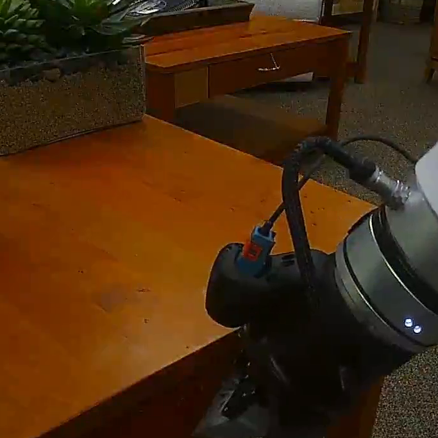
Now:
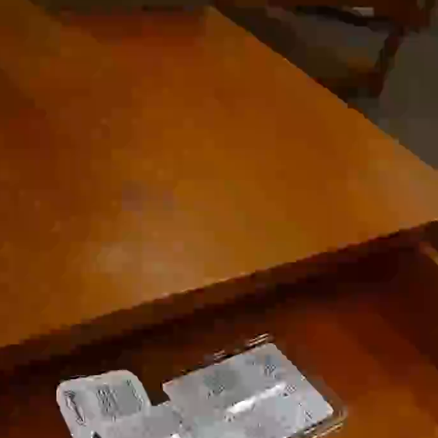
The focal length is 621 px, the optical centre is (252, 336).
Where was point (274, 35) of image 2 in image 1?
[225, 121]
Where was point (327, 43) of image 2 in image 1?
[275, 115]
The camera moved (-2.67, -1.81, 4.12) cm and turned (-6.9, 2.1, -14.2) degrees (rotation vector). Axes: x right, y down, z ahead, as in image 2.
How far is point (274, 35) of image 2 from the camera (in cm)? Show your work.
Same point in image 1: (225, 121)
Lens distortion: too large to triangulate
Depth ≈ 224.6 cm
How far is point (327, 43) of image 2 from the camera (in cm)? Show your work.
Same point in image 1: (275, 115)
Lens distortion: too large to triangulate
Depth ≈ 235.4 cm
